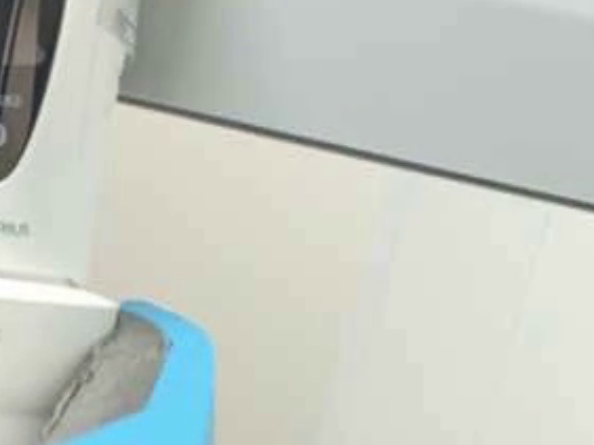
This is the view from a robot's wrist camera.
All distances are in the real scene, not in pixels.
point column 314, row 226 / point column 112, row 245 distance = 23 centimeters
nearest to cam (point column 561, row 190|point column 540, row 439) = point column 561, row 190
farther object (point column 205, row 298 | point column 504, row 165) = point column 205, row 298
